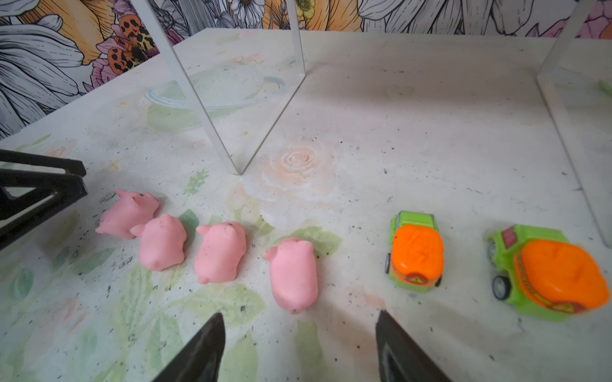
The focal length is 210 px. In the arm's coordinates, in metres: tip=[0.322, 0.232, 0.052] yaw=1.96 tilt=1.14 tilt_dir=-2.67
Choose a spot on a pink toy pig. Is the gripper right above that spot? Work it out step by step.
Pink toy pig: at (222, 251)
Spot straight below the gripper: (312, 340)
Offset right in the picture: about -0.058 m
Offset up in the picture: about 0.049 m
Picture right, in the arm's axes = (cos(yaw), sin(yaw)) = (cos(1.96), sin(1.96)) = (-0.379, 0.925)
Picture up, in the arm's axes = (-sin(yaw), cos(yaw)) = (-0.925, -0.379)
Move = offset right * picture right + offset up * picture up = -0.058 * (-0.379, 0.925) + 0.049 * (-0.925, -0.379) = (-0.023, -0.072) m
New position = tip + move = (0.322, 0.232) + (-0.023, -0.072) = (0.299, 0.160) m
Length of the move = sqrt((-0.023)^2 + (-0.072)^2) = 0.076 m
Lined up (within 0.02 m)? 0.076 >= 0.02, so no
